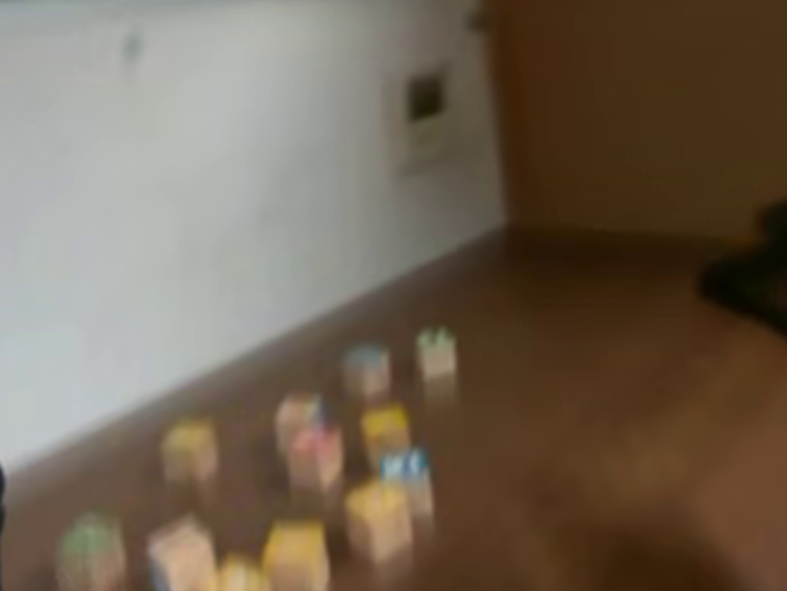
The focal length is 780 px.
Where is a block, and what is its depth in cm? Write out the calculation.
Position in the image: (180, 551)
Endpoints: (151, 572), (214, 559)
Apparent span = √((214 − 151)² + (572 − 559)²) = 64 px
Physical span ≈ 3.9 cm
Depth = focal length × physical span / apparent span = 780 × 3.9 / 64 = 47.5 cm
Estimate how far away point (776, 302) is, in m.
0.364
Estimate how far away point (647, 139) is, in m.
1.060
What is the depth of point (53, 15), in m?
0.669
